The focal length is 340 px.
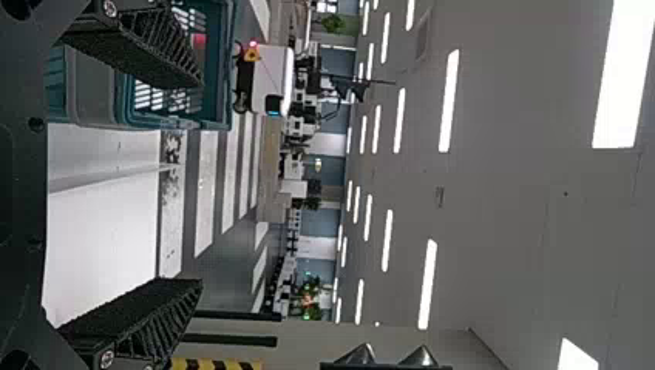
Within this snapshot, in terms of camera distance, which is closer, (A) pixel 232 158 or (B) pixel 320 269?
(A) pixel 232 158

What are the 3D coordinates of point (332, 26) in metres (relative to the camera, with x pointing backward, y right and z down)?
(-12.763, 0.202, -5.998)

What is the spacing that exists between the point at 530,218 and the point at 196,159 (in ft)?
9.114

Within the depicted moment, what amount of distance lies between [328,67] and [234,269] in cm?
1018.0

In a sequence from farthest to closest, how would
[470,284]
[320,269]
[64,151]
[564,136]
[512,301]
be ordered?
[320,269] > [470,284] > [512,301] > [564,136] > [64,151]

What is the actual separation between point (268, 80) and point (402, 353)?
2.934 m

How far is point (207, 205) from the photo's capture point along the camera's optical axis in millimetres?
3457

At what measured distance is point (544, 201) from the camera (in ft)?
7.723

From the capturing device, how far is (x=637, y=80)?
1724mm

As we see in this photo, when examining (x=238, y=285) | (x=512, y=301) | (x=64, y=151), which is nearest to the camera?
(x=64, y=151)

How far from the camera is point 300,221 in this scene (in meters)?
13.460

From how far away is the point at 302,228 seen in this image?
13.404m

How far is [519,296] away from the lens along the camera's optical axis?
253.4 cm

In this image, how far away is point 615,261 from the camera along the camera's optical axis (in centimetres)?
175.9

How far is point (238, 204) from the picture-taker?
4909 millimetres

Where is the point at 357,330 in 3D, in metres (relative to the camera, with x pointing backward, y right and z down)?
(-3.016, 0.271, 1.335)

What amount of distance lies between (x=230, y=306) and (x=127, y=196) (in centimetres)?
492.0

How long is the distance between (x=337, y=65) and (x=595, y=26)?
458.82 inches

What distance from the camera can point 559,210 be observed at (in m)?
2.190

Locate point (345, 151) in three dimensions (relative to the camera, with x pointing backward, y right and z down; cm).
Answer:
(-1282.8, 67.3, -120.6)

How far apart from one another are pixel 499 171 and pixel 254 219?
4.563m

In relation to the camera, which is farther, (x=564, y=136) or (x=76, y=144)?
(x=564, y=136)

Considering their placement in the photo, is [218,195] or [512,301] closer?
[512,301]
